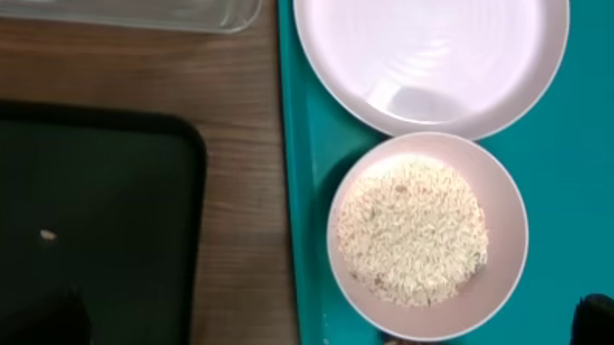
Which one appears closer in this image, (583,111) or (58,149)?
(58,149)

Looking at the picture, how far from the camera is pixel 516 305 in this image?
347mm

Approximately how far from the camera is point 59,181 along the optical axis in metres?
0.319

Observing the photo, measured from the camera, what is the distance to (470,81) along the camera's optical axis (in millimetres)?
339

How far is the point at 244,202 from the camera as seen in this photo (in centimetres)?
33.2

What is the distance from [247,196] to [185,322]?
86 millimetres

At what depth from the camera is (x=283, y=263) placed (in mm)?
334

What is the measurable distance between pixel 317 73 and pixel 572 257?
8.69 inches

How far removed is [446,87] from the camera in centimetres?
33.8

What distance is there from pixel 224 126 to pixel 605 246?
0.918 feet

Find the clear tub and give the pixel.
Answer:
(67, 2)

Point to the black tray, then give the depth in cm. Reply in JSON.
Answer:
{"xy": [5, 241], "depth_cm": 31.7}

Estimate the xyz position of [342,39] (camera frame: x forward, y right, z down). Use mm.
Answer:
(330, 24, -88)

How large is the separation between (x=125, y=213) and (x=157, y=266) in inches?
1.53

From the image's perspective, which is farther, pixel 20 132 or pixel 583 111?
pixel 583 111

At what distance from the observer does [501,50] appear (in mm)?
341

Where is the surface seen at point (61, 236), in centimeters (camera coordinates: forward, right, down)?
(32.0, -15.0, 3.9)

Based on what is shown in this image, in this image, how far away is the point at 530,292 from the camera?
0.348 metres
